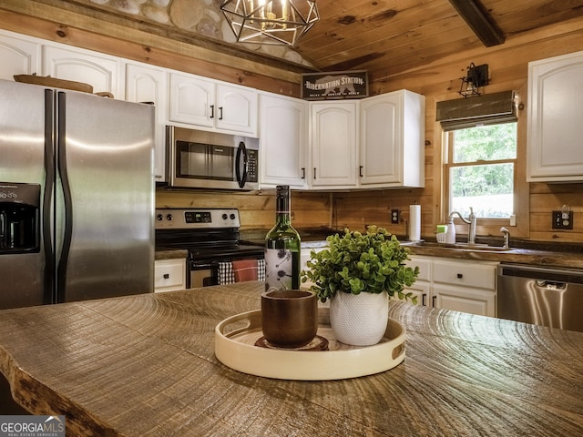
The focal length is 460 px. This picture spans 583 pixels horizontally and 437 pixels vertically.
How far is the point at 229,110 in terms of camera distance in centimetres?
356

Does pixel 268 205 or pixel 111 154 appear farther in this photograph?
pixel 268 205

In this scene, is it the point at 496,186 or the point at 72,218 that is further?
the point at 496,186

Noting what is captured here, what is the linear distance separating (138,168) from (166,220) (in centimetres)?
84

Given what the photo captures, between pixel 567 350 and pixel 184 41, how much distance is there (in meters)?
3.40

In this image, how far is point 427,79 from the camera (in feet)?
12.8

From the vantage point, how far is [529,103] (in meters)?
3.01

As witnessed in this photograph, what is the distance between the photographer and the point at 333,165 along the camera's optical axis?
13.3ft

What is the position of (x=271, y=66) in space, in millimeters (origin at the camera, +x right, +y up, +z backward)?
(-184, 1360, -4125)

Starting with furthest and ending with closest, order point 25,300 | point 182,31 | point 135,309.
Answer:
point 182,31, point 25,300, point 135,309

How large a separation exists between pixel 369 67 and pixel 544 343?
3612 mm

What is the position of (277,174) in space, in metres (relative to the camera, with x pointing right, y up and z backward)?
(-0.12, 0.37, -3.83)

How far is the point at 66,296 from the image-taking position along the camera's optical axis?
2.32 meters

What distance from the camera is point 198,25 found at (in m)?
3.59

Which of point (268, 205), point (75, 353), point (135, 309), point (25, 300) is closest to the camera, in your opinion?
point (75, 353)

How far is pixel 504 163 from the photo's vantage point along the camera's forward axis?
3.50 m

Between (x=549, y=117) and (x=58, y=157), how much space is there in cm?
288

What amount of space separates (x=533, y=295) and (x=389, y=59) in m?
2.37

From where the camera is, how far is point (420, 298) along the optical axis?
3.27 metres

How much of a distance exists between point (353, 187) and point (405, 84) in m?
1.03

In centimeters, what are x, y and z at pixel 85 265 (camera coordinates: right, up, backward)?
(-107, -24, -238)

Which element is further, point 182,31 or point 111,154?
point 182,31

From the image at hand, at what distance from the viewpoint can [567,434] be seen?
1.96ft
